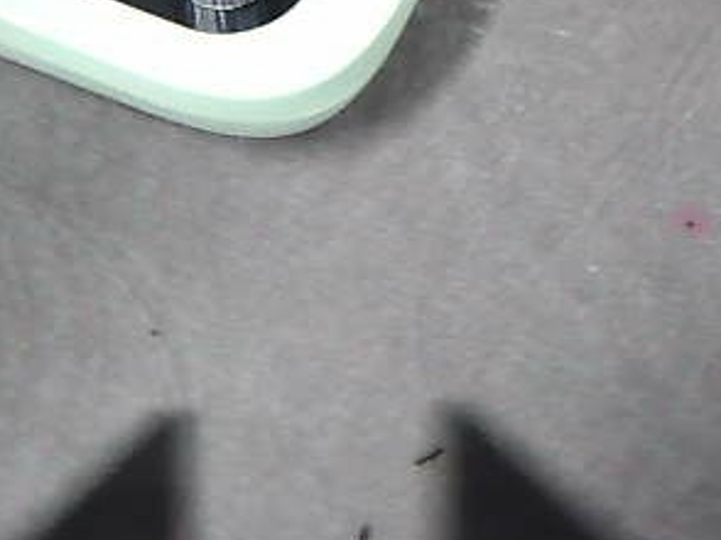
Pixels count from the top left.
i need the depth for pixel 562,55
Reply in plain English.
The depth of pixel 562,55 is 35.8 centimetres.

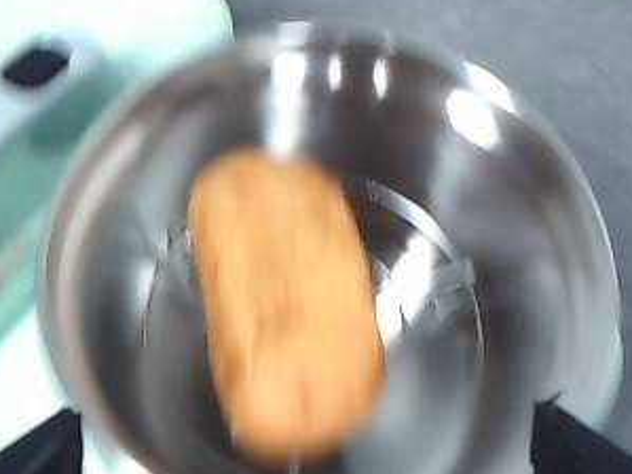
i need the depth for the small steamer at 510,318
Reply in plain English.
The depth of the small steamer at 510,318 is 30.2 centimetres.

